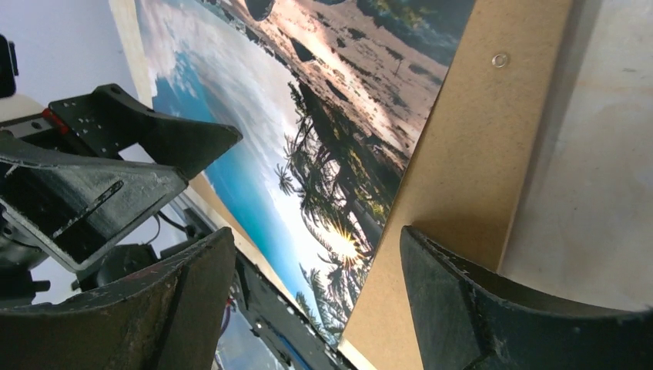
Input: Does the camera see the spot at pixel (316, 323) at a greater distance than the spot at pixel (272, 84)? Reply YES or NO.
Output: YES
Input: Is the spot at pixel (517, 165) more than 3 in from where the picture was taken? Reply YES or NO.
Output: YES
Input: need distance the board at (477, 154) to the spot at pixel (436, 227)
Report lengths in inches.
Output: around 1.5 in
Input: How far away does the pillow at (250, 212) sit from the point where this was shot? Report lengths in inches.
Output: No pillow in view, so I can't say.
